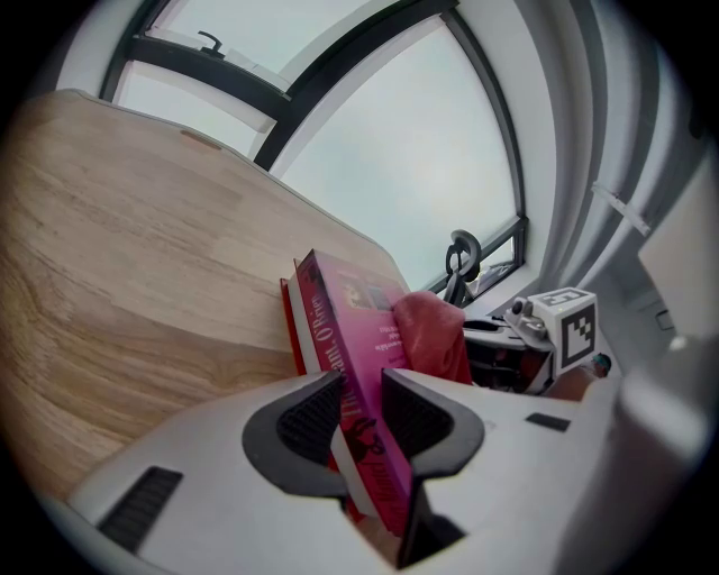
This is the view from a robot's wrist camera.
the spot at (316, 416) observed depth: 7 centimeters.
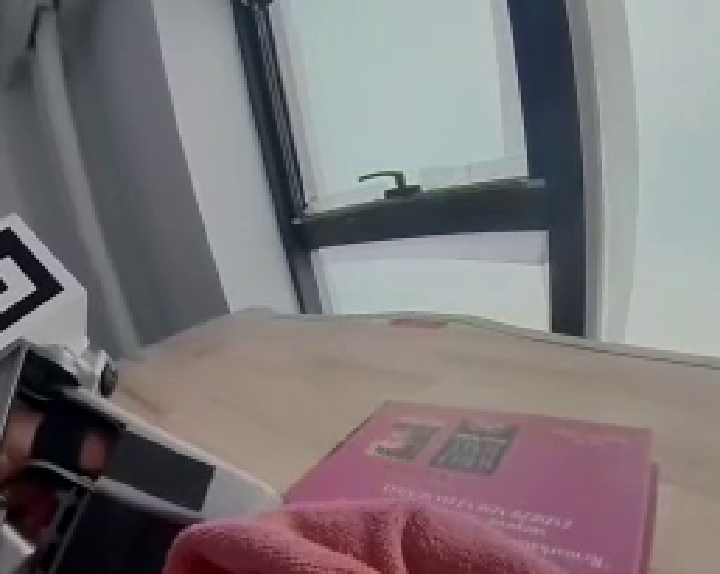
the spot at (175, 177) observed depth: 135 centimeters.
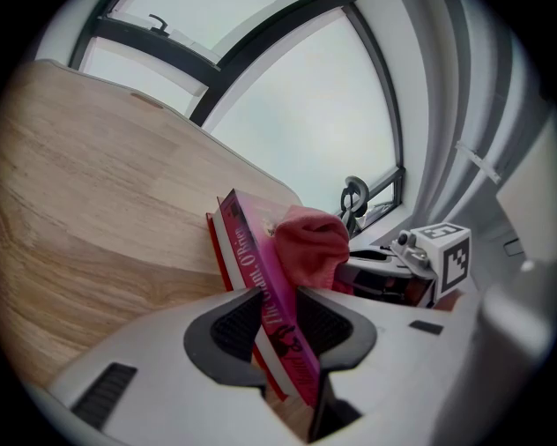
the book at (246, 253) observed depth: 11 centimeters.
